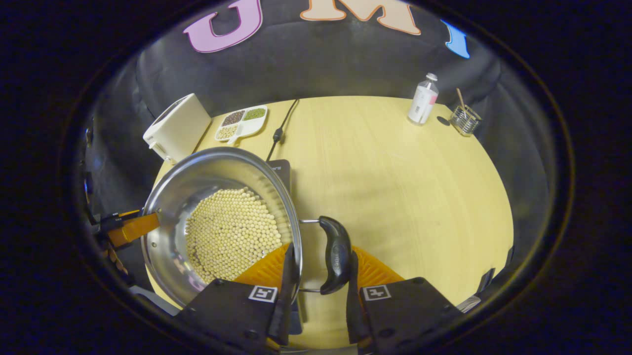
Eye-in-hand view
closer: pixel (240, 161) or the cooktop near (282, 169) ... pixel (240, 161)
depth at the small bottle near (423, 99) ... 29.8 centimeters
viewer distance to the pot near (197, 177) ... 20.6 centimeters
